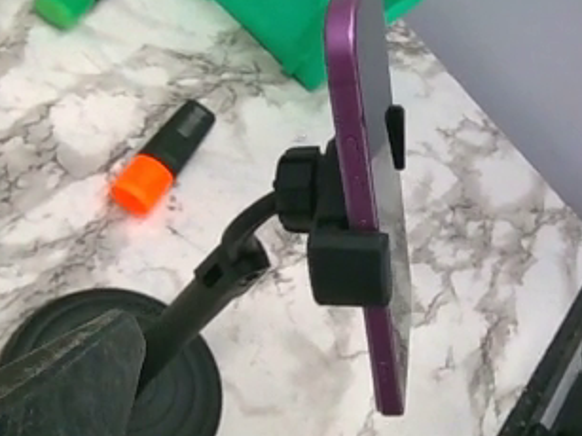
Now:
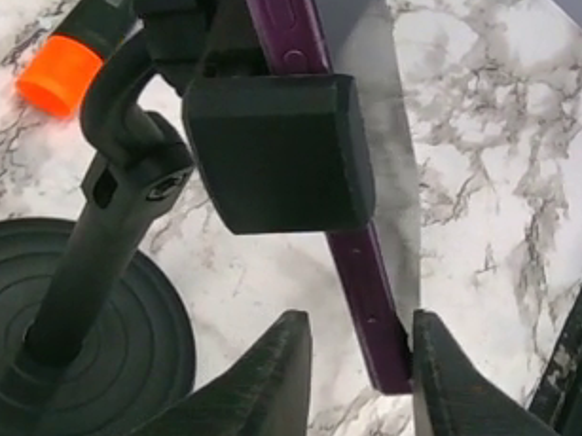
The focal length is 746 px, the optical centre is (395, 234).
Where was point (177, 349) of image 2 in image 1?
[210, 399]
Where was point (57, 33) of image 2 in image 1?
[143, 152]
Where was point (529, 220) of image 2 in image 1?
[485, 332]
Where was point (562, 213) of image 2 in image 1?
[512, 329]
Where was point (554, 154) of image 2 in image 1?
[511, 280]
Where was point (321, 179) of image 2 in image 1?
[367, 283]
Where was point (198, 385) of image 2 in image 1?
[219, 429]
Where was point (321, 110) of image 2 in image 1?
[373, 252]
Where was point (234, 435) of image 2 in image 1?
on the gripper
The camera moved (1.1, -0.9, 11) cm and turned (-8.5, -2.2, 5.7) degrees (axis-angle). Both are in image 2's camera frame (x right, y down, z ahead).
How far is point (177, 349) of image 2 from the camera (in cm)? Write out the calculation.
Match in image 1: (210, 399)
Lens distortion: small
With the camera's turn undone = (210, 399) rotated by (8.5, 2.2, -5.7) degrees = (255, 301)
Parallax in x = 255 − 177 = 78 px
Pixels from centre = 255 − 395 = -140 px
Depth = (focal length × move right − pixels from centre × move ahead) / parallax = (746 × 1.1 − (-140) × 11) / 78 = (820.6 − (-1540)) / 78 = 2360.6 / 78 = 30.3 cm
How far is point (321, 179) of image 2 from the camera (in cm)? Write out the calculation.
Match in image 1: (367, 283)
Lens distortion: small
With the camera's turn undone = (367, 283) rotated by (8.5, 2.2, -5.7) degrees = (395, 173)
Parallax in x = 395 − 321 = 74 px
Pixels from centre = 395 − 395 = 0 px
Depth = (focal length × move right − pixels from centre × move ahead) / parallax = (746 × 1.1 − 0 × 11) / 74 = (820.6 − 0) / 74 = 820.6 / 74 = 11.1 cm
